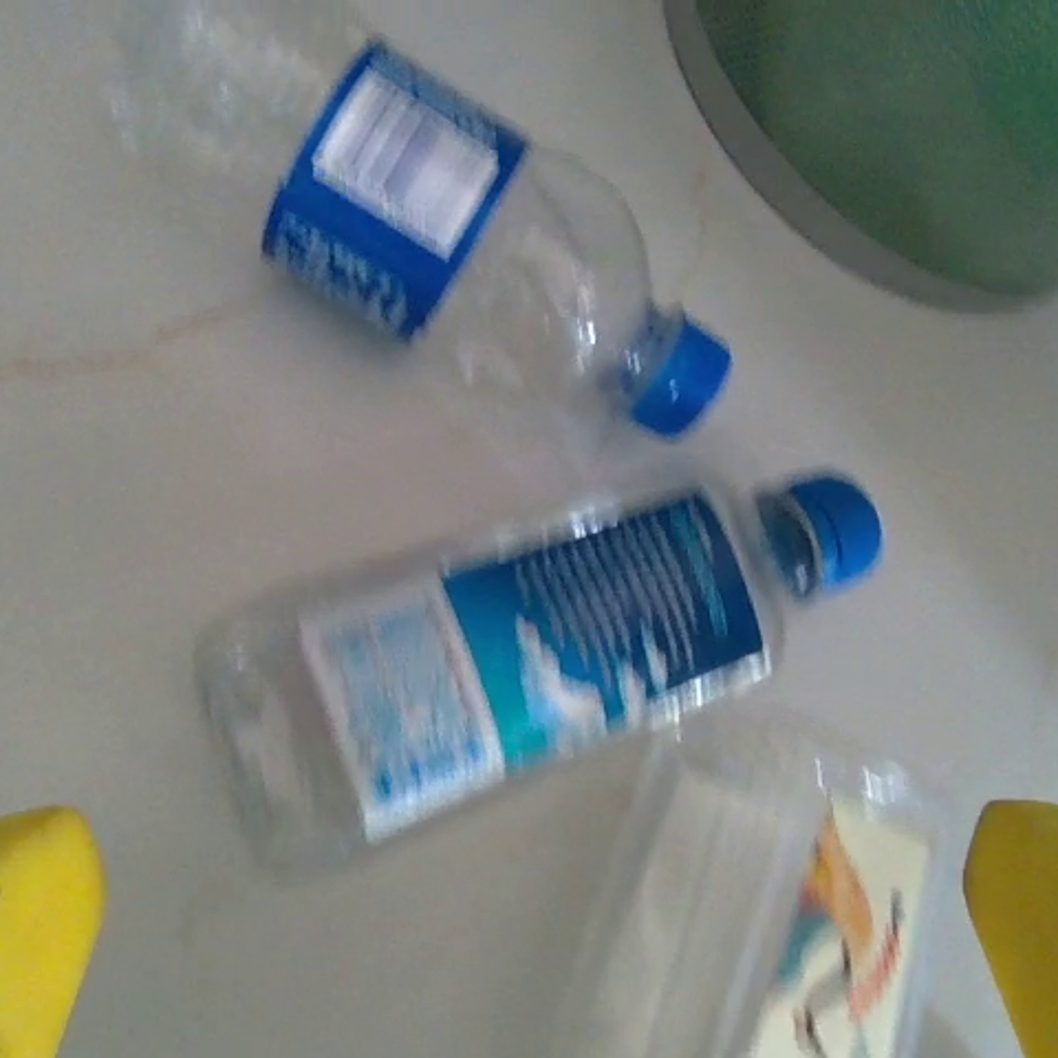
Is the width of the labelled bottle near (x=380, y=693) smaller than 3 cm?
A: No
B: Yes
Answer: A
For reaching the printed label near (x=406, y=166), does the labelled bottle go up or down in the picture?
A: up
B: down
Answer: A
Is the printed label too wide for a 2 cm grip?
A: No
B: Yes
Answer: B
